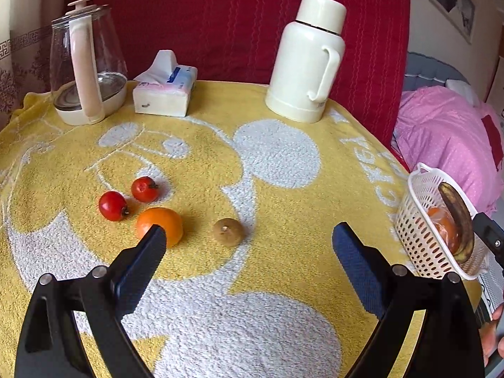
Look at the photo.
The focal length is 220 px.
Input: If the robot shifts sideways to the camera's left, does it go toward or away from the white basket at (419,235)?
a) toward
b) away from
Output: b) away from
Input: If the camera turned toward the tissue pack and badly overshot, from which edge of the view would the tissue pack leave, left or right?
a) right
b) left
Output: a) right
